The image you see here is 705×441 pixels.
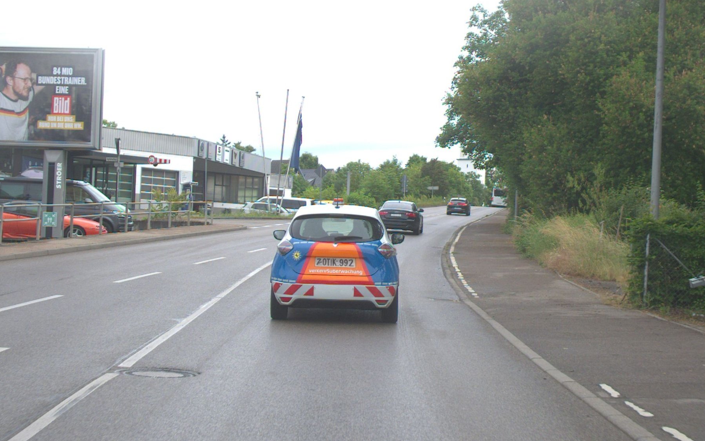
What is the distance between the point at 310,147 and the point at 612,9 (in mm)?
34462

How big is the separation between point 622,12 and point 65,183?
57.3 ft

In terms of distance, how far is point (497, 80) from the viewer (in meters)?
45.1

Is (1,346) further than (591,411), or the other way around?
(1,346)

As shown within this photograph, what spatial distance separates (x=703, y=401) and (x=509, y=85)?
34.8 metres

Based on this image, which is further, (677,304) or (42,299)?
(677,304)

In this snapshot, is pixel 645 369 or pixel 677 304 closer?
pixel 645 369

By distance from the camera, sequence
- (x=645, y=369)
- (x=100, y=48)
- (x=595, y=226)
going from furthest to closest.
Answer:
(x=100, y=48)
(x=595, y=226)
(x=645, y=369)

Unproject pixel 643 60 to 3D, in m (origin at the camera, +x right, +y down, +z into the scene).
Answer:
(8.49, -4.65, 39.43)

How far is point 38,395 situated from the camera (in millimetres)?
10180

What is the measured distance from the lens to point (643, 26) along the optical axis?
138 feet

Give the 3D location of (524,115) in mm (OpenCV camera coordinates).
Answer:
(5702, -3474, 44804)

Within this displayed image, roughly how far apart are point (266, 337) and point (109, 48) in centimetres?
2427

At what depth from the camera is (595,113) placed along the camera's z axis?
42.0 m

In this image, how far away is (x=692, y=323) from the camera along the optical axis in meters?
17.9

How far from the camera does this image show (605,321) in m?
18.1

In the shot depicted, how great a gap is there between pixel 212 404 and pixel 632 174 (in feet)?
103

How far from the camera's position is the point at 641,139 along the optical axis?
39.2 meters

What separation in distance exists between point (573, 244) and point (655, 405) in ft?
75.1

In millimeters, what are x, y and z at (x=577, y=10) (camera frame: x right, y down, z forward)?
(7057, -6561, 42361)

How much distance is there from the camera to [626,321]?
18.1 meters

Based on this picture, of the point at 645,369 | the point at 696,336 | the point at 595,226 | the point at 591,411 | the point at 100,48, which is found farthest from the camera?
the point at 100,48

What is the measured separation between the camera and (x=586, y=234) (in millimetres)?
31402
